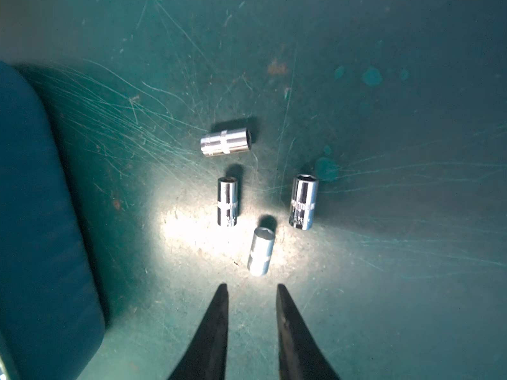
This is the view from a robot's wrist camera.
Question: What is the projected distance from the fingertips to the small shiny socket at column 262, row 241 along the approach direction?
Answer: Approx. 3.2 centimeters.

